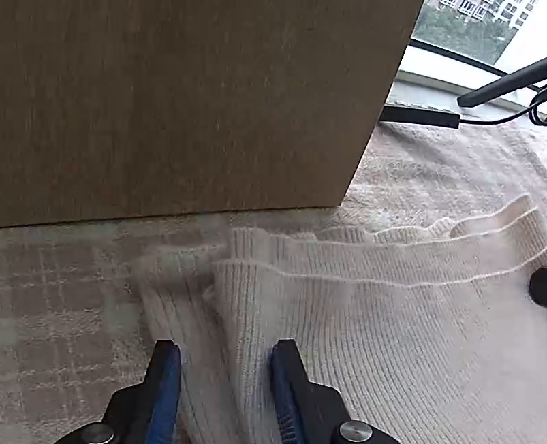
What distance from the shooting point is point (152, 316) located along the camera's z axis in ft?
0.457

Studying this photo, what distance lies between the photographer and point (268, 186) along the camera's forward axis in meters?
0.179

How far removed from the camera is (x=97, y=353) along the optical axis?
0.125m

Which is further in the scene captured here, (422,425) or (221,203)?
(221,203)

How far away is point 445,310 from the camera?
0.177 metres

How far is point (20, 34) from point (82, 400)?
0.115 metres

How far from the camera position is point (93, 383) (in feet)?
0.389

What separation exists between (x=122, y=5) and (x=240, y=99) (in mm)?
54

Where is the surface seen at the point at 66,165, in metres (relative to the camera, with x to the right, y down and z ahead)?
(-0.073, -0.021, 0.135)

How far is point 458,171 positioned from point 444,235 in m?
0.083

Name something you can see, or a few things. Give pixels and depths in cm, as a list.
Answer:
- cream sweater (402, 346): 15.6 cm

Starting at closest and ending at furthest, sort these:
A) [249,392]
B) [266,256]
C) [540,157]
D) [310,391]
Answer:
1. [310,391]
2. [249,392]
3. [266,256]
4. [540,157]

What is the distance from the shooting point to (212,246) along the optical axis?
0.543 ft

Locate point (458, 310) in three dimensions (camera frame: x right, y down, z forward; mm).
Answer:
(88, 40, 180)

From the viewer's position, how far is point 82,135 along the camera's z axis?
0.425ft

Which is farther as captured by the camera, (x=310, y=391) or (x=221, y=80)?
(x=221, y=80)

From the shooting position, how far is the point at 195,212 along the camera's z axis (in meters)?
0.174

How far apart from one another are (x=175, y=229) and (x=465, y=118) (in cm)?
28.6
